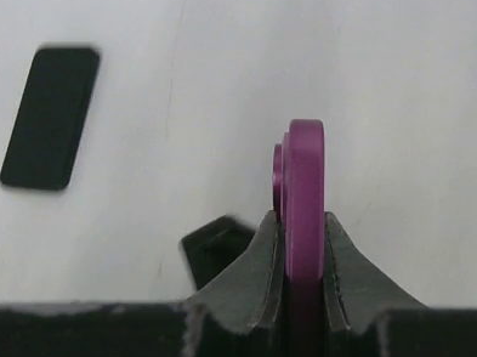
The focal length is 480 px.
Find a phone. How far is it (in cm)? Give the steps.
Position in the image: (45, 136)
Edge pixels: (31, 188), (69, 46)
Span in the image = √((69 - 31)² + (188 - 46)²) = 147 px
Real span ≈ 14.5 cm
Depth = focal length · real span / span in the image = 480 · 14.5 / 147 = 47.3 cm
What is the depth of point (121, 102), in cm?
44.4
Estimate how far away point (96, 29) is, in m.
0.48
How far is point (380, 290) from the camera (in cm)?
8.7
